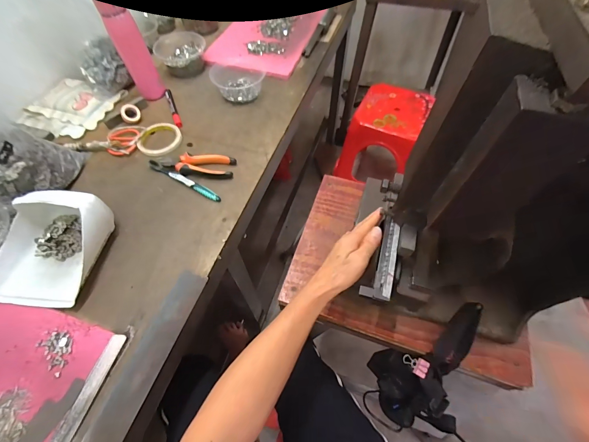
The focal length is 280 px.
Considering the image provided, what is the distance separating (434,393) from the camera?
0.442m

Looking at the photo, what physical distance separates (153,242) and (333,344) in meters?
0.816

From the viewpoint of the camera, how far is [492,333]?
0.436m

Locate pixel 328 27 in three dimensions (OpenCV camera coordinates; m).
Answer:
(0.103, -0.592, 0.869)

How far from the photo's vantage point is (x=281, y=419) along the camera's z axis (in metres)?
0.509

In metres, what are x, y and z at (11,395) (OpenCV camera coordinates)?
(-0.375, 0.231, 0.376)

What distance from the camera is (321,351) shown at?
1010 millimetres

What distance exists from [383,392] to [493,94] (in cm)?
52.2

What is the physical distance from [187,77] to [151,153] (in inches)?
10.94

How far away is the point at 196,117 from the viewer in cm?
67.8

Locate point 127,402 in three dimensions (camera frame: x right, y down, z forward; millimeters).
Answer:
(-223, 243, 379)

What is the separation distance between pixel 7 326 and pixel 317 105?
5.710 feet

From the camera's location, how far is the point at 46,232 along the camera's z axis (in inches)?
19.54

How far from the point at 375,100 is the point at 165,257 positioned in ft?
3.186

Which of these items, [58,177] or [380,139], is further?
[380,139]

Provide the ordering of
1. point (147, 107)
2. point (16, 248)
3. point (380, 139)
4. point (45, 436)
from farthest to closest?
point (380, 139) > point (147, 107) > point (16, 248) > point (45, 436)

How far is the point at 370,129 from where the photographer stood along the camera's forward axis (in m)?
1.052

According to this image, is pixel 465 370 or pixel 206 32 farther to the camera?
pixel 206 32

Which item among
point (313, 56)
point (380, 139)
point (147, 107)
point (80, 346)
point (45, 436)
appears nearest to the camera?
point (45, 436)

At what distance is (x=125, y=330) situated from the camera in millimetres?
428

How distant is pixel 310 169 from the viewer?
1.346m

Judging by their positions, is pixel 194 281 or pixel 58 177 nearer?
pixel 194 281

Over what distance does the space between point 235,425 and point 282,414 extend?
0.256 meters
